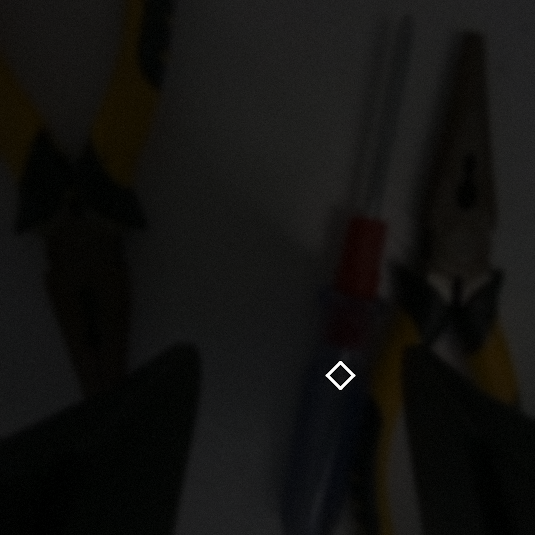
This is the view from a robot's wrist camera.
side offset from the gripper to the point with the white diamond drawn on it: Right by 12 millimeters
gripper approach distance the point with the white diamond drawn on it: 10 millimeters
